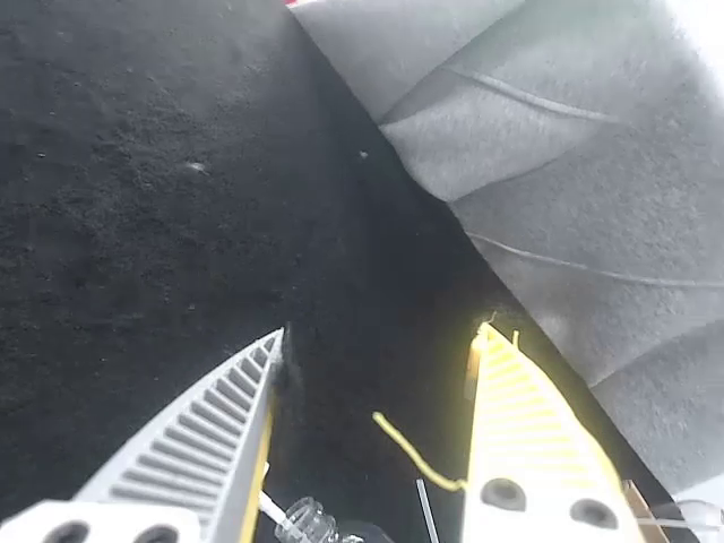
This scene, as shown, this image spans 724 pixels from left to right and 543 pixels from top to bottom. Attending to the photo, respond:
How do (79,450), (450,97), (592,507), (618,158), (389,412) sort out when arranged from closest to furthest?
(592,507)
(79,450)
(389,412)
(618,158)
(450,97)

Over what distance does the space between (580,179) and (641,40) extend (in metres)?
0.101

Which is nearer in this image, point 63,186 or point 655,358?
point 63,186

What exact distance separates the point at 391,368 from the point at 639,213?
0.209 meters

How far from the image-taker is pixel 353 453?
9.85 inches

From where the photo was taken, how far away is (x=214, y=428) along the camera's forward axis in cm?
9.5

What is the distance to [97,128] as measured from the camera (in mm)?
249

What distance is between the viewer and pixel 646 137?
0.325m

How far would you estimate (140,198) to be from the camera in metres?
0.244

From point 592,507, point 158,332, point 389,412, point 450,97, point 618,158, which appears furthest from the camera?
point 450,97

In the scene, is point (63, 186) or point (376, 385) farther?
point (376, 385)

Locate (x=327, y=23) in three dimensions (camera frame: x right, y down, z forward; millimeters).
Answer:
(-20, -207, 442)

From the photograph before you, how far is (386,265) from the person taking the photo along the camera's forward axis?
1.151ft

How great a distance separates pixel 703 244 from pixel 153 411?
0.355 meters

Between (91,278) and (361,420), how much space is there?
144 millimetres

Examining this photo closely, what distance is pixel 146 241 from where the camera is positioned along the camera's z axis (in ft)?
0.768

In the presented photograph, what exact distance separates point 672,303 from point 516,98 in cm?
19.4

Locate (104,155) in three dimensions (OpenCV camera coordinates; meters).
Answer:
(-0.116, -0.052, 0.243)

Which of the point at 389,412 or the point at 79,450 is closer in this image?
the point at 79,450

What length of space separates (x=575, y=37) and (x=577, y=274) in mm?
183

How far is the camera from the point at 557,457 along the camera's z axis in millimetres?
86

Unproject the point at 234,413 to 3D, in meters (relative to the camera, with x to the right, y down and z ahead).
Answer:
(-0.022, 0.029, 0.100)

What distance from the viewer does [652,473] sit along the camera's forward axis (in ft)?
1.532
